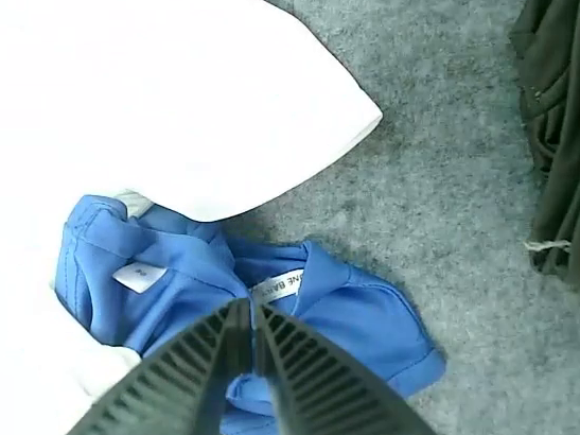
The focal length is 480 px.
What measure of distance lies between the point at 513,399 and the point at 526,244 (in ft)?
0.235

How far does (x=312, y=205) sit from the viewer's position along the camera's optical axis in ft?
0.726

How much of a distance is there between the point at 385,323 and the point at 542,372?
2.89 inches

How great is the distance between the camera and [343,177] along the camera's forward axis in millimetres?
219

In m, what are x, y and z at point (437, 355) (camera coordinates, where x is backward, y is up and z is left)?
(-0.215, -0.062, -0.066)

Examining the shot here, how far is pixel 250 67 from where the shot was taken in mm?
207

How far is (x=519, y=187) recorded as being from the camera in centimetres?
21.0

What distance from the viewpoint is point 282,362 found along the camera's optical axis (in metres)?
0.104

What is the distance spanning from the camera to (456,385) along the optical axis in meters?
0.222

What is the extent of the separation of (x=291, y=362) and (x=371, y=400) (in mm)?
20

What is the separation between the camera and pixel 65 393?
0.180 m

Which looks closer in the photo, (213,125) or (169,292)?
(169,292)

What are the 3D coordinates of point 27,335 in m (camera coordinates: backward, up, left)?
(-0.184, -0.046, 0.103)

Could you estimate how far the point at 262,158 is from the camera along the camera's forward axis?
20.7 cm

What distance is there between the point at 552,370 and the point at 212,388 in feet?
0.593

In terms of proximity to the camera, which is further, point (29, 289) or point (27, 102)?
point (27, 102)

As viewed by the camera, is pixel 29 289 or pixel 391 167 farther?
pixel 391 167

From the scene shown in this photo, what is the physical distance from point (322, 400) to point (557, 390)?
6.84 inches

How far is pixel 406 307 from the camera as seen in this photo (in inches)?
8.46

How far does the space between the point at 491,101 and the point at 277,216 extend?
0.344ft

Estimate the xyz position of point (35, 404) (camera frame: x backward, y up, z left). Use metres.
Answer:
(-0.179, -0.071, 0.097)
